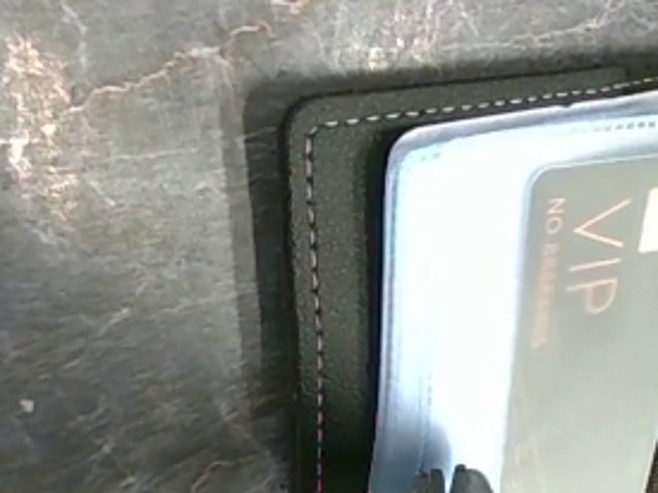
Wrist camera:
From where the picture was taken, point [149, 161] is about 116 mm away.
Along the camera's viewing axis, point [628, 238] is 147 mm out.
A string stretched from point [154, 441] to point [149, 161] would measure 36 mm.
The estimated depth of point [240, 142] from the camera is 121 mm.
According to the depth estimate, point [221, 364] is 127 mm from the camera.
